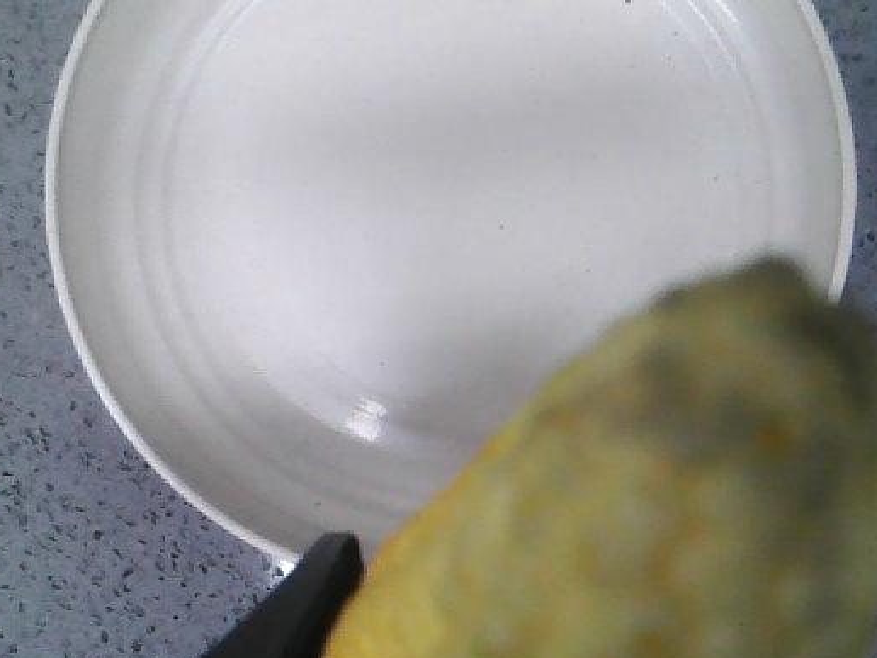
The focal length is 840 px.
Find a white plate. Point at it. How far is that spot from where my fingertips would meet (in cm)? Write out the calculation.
Where the fingertips would meet: pixel (507, 581), depth ~ 12.0 cm
White plate: pixel (342, 220), depth ~ 22.2 cm
Ahead = object depth - fingertip depth = 22.2 - 12.0 = 10.2 cm
Right of the fingertips ~ -4.3 cm
Down from the fingertips ~ -7.0 cm
Straight-line distance = sqrt(ahead**2 + right**2 + down**2) = sqrt(10.2**2 + (-4.3)**2 + (-7.0)**2) = 13.1 cm
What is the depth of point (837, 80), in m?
0.202
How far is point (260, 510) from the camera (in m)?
0.216
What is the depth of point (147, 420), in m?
0.212
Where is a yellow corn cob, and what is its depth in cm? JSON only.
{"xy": [621, 624], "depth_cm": 7.0}
